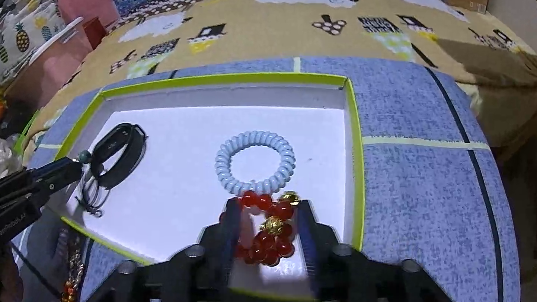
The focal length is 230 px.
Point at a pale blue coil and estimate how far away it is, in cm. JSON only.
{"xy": [275, 183], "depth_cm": 14.6}
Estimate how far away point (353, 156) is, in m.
0.13
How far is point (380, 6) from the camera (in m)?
0.54
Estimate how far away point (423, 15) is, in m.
0.48
